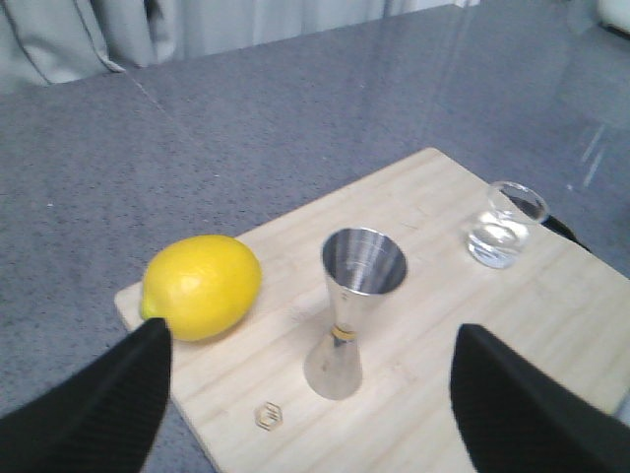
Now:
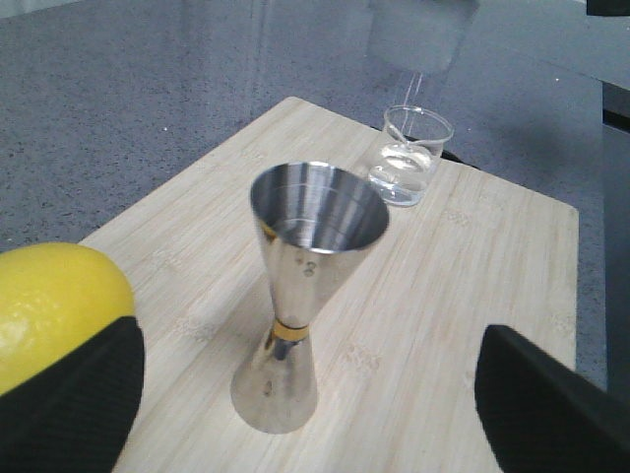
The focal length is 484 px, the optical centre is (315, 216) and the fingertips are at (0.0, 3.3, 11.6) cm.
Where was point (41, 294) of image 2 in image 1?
[209, 266]
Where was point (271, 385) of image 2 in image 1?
[327, 364]
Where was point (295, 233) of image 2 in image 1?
[353, 271]
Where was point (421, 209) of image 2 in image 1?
[509, 274]
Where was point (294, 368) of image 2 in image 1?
[342, 358]
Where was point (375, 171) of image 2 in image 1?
[476, 232]
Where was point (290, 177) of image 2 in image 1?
[352, 237]
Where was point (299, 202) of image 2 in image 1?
[358, 252]
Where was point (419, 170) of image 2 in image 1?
[516, 241]
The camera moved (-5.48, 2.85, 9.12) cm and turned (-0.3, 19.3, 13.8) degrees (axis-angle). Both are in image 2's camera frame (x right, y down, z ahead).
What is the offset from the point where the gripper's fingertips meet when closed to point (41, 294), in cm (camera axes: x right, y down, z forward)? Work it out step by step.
In image 1: (209, 266)
Lens distortion: small
Without the rotation = (209, 266) rotated by (0.3, -19.3, -13.8) degrees = (37, 319)
Disparity in y = 319 - 294 = 25 px
Pixels from centre = 319 - 216 = 103 px
Depth = (focal length · move down - pixels from centre · move ahead) / disparity = (484 · 2.85 - 103 · 9.12) / 25 = (1379.4 - 939.36) / 25 = 440.04 / 25 = 17.6 cm
Right of the camera ≈ -9.8 cm
Down from the camera ≈ 2.8 cm
From the fingertips = (right, down, depth) - fingertips = (-9.8, 2.8, 17.6) - (0.0, 3.3, 11.6) = (-9.8, -0.5, 6.0) cm
Between the fingers? no
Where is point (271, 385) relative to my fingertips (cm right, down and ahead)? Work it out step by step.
In image 1: (327, 364)
Lens distortion: small
Without the rotation = (327, 364) rotated by (0.3, -19.3, -13.8) degrees = (198, 379)
Disparity in x = 198 - 271 = -73 px
Pixels from centre = 198 - 315 = -117 px
Depth = (focal length · move right - pixels from centre · move ahead) / disparity = (484 · (-5.48) - (-117) · 9.12) / (-73) = (-2652.32 - (-1067.04)) / (-73) = -1585.28 / (-73) = 21.7 cm
Right of the camera = (x - centre x) · depth / focal length = (271 - 315) · 21.7 / 484 = -2.0 cm
Down from the camera = (y - centre y) · depth / focal length = (385 - 216) · 21.7 / 484 = 7.6 cm
From the fingertips = (right, down, depth) - fingertips = (-2.0, 7.6, 21.7) - (0.0, 3.3, 11.6) = (-2.0, 4.3, 10.1) cm
Between the fingers? no
